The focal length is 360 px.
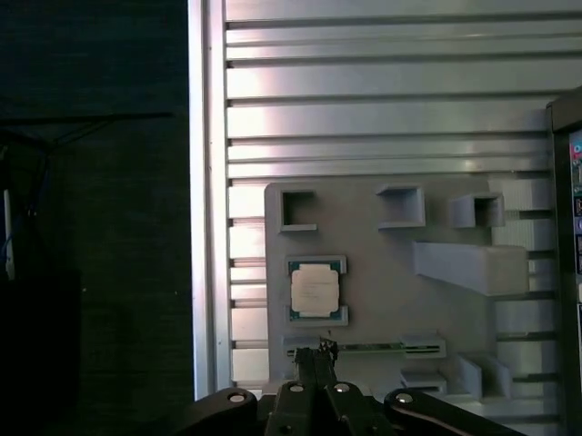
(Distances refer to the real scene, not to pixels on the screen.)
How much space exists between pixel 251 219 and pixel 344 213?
0.09m

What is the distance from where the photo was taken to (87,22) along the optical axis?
1.23m

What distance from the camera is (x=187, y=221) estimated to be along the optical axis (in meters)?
1.19

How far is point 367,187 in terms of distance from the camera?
0.35m

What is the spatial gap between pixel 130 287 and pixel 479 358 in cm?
111.1

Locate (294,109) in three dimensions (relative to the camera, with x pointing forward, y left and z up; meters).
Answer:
(0.357, -0.004, 0.113)

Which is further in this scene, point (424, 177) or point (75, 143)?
point (75, 143)

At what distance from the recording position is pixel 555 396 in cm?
34.6

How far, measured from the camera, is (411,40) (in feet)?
1.17

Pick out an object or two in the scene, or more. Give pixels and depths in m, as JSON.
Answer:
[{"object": "long thin green memory stick", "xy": [363, 347], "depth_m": 0.332}, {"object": "cpu", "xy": [316, 292], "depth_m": 0.329}]

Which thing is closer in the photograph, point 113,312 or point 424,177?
point 424,177

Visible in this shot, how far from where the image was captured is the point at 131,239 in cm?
119.4

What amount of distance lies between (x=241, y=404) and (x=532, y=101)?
39.7cm

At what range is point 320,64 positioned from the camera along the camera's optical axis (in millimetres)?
359

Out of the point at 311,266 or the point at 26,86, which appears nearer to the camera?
the point at 311,266

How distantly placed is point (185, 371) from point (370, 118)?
1.09 m

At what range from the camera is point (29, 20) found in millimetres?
1236

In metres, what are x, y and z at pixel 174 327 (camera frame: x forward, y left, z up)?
(1.180, 0.380, -0.344)
